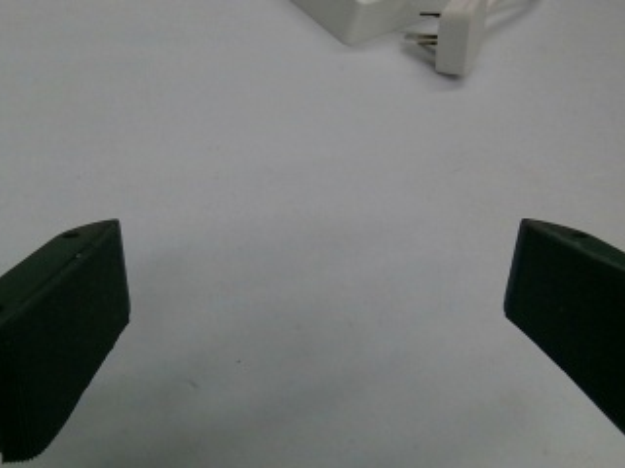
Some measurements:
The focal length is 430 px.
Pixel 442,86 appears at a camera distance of 0.233 m.
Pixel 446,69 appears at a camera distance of 0.234 m.
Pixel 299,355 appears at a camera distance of 0.130 m.
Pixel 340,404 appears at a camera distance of 0.125 m.
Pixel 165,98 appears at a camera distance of 0.176 m.
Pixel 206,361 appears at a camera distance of 0.122 m.
